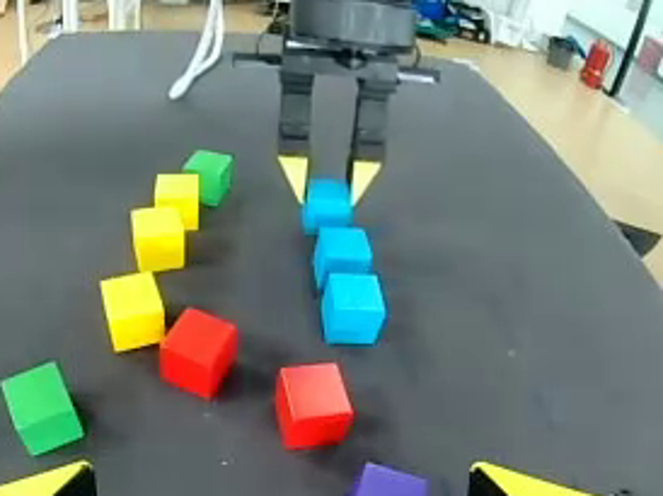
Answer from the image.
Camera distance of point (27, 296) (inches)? 11.1 inches from the camera.
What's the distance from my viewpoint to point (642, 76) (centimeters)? Maybe 373.1 centimeters.
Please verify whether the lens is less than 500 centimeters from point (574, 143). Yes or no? Yes.
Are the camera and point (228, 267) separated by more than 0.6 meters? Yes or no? No.
